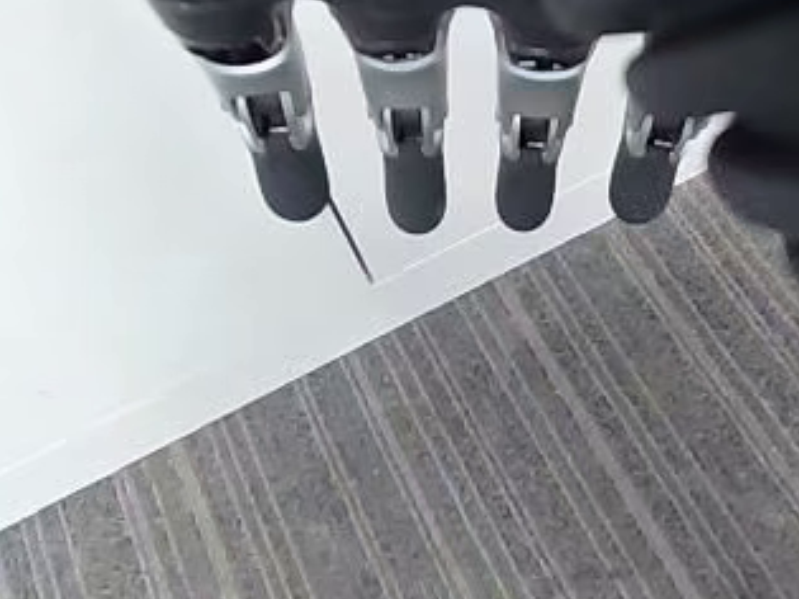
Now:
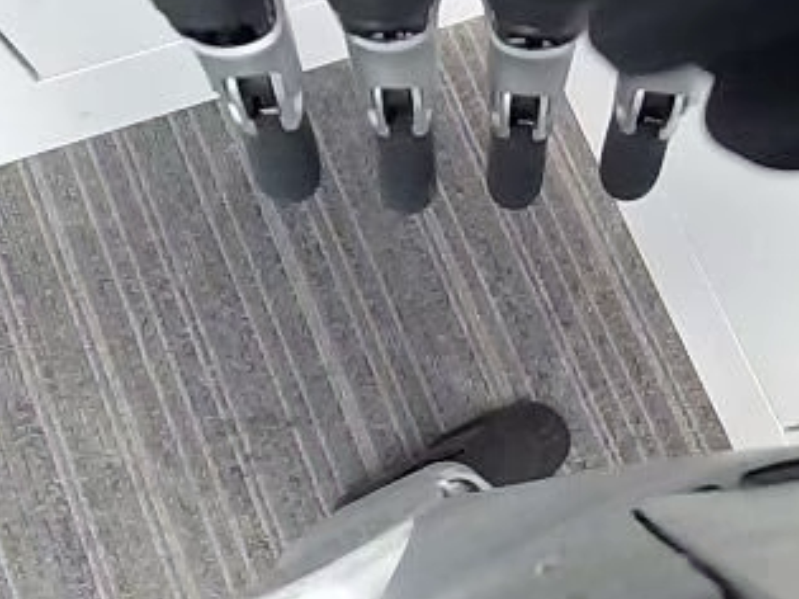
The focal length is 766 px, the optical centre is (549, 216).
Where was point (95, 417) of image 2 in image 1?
[432, 586]
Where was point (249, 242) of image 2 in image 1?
[543, 401]
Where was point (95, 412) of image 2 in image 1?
[431, 581]
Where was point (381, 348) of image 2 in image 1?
[684, 490]
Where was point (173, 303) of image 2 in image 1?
[484, 467]
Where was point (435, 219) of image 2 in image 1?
[707, 357]
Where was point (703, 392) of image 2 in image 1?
out of view
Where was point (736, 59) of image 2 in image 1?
on the gripper
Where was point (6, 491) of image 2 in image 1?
out of view
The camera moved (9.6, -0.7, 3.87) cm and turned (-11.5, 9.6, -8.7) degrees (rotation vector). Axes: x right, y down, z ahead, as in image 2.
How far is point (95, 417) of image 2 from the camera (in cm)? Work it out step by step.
Same point in image 1: (432, 586)
Lens distortion: small
With the camera's turn undone = (432, 586) rotated by (11.5, -9.6, 8.7) degrees = (267, 393)
Shift in x = 267 - 95 = 172 px
Pixels from centre = 267 - 549 = -282 px
Depth = (focal length × move right - pixels from centre × move ahead) / shift = (766 × 9.6 - (-282) × 3.87) / 172 = (7353.6 - (-1091.34)) / 172 = 8444.94 / 172 = 49.1 cm
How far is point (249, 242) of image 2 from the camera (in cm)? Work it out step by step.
Same point in image 1: (543, 401)
Lens distortion: small
With the camera's turn undone = (543, 401) rotated by (11.5, -9.6, 8.7) degrees = (399, 233)
Shift in x = 399 - 249 = 150 px
Pixels from centre = 399 - 549 = -150 px
Depth = (focal length × move right - pixels from centre × move ahead) / shift = (766 × 9.6 - (-150) × 3.87) / 150 = (7353.6 - (-580.5)) / 150 = 7934.1 / 150 = 52.9 cm
